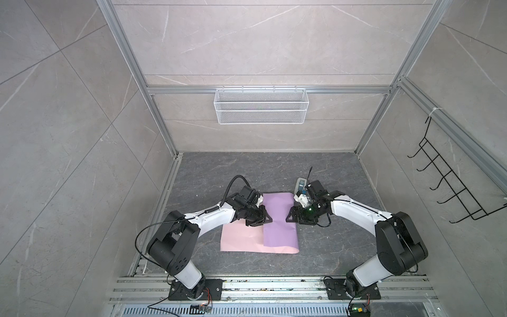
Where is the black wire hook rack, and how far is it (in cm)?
(460, 200), 64.1 cm
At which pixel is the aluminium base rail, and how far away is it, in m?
(242, 296), 0.743 m
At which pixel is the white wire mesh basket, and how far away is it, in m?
(230, 109), 0.952 m
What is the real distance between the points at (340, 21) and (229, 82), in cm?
50.9
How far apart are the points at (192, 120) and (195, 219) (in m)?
0.735
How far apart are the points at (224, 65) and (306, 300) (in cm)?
102.6
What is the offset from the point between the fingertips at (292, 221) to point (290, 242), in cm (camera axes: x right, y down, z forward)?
-2.3, 6.7, -7.7
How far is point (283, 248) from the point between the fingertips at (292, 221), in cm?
12.6
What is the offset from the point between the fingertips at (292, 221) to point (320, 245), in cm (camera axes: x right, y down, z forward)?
12.0, 10.3, -1.3
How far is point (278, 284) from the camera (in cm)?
76.8
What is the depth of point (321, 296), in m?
0.741
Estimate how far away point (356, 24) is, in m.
0.746
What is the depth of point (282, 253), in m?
0.837
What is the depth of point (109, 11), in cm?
69.2
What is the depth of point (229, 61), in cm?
84.0
